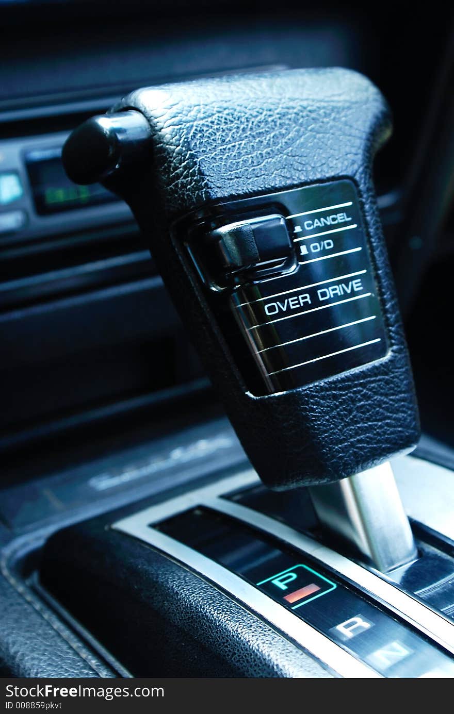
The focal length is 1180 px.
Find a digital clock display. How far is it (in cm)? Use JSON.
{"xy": [59, 185], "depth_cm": 41.9}
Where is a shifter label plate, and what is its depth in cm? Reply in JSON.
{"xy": [315, 294], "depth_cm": 30.7}
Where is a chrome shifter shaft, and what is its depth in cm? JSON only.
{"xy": [368, 517], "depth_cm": 32.0}
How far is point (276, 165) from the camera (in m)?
0.308
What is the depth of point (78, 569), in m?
0.369
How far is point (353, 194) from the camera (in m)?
0.321
